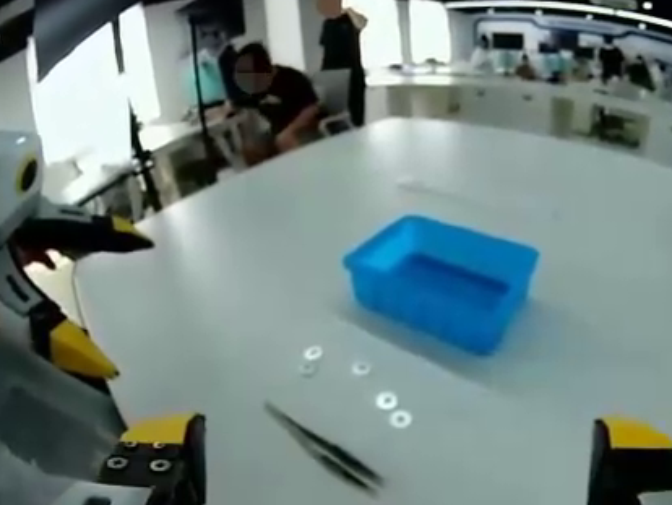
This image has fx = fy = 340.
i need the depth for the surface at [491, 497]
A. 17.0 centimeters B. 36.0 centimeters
A. 17.0 centimeters
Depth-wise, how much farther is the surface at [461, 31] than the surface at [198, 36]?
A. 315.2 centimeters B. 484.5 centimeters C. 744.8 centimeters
A. 315.2 centimeters
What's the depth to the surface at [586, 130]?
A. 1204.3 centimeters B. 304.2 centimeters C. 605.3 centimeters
B. 304.2 centimeters
